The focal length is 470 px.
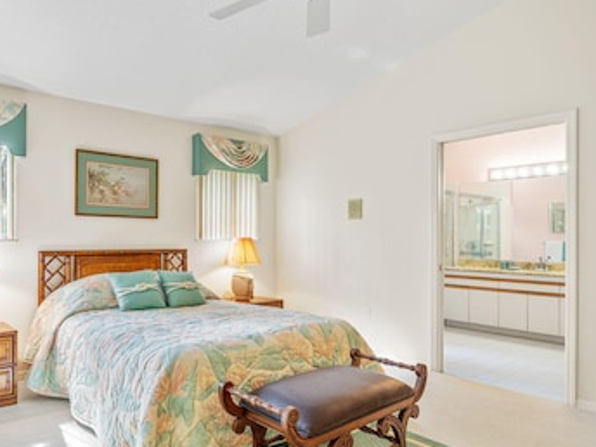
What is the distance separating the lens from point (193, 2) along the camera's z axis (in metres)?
3.20

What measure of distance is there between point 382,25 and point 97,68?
239 cm

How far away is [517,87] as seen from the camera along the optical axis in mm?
4303

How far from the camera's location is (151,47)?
3.58 m

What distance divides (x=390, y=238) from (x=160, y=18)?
3.02 metres

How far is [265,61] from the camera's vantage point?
4.22 meters

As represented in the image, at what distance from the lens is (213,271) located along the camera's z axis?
5.25 meters

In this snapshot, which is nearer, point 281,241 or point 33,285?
point 33,285

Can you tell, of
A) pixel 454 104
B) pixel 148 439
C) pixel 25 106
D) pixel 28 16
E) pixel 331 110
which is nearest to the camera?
pixel 148 439

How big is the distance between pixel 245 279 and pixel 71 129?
238 cm

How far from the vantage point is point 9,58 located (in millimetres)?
3191

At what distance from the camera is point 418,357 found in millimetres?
4743

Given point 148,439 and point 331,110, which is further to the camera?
point 331,110

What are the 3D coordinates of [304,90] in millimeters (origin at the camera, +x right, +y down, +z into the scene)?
(15, -1375, 4991)

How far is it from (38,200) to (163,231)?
1346 mm

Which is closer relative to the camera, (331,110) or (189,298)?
(189,298)

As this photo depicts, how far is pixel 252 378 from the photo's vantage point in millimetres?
2608

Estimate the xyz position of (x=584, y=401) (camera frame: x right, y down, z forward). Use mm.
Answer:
(2037, 1316, 3949)

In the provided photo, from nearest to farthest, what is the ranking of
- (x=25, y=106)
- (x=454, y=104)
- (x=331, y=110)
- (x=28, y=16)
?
(x=28, y=16), (x=25, y=106), (x=454, y=104), (x=331, y=110)

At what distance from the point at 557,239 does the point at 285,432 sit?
585 cm

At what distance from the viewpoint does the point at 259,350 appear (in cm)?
270

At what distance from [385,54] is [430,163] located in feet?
3.63

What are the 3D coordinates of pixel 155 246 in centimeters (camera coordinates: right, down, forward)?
(-150, 24, 465)
